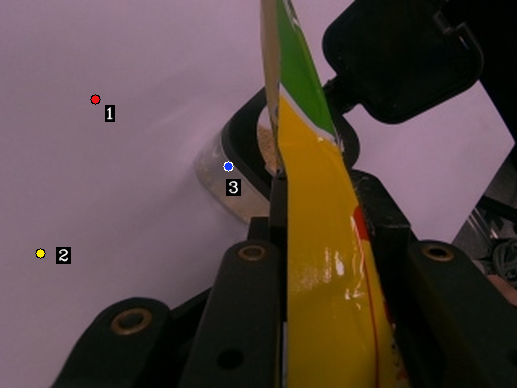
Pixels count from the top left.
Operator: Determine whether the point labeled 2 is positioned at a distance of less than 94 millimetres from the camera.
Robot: nope
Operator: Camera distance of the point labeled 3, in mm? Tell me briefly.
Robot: The point labeled 3 sits about 210 millimetres away.
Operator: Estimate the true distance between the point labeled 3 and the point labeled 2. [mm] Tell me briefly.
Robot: I get 123 millimetres.
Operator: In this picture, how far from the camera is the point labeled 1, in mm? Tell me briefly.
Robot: Close to 244 millimetres.
